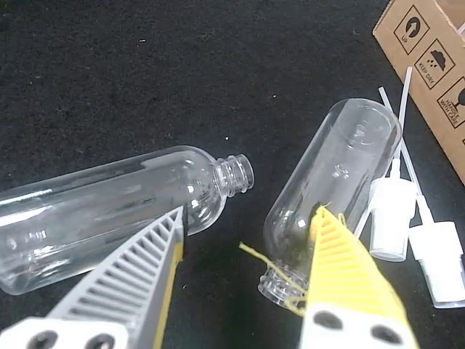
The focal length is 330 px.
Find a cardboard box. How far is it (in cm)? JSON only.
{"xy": [415, 32], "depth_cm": 22.3}
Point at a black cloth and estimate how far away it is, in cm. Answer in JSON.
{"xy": [107, 80], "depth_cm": 21.5}
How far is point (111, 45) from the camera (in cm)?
23.0
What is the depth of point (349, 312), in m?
0.077
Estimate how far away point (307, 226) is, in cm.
14.5
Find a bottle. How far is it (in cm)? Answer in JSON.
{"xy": [349, 153], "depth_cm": 16.5}
